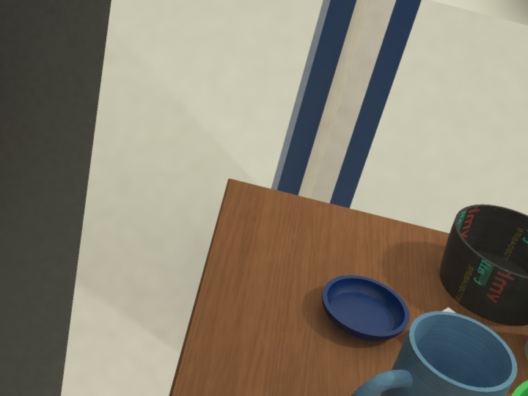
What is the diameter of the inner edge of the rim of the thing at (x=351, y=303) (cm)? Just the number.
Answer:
6
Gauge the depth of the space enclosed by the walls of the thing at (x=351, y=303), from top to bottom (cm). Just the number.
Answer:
1
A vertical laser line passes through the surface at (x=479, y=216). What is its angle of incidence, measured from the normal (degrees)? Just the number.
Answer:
87
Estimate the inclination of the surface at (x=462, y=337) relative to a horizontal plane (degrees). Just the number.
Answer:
90
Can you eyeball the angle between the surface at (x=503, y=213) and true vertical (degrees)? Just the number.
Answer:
2
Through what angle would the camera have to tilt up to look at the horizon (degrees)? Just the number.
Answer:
32
